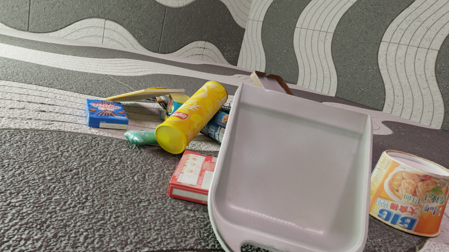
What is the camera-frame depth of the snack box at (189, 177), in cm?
55.8
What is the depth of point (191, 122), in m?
0.678
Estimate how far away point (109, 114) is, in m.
0.760
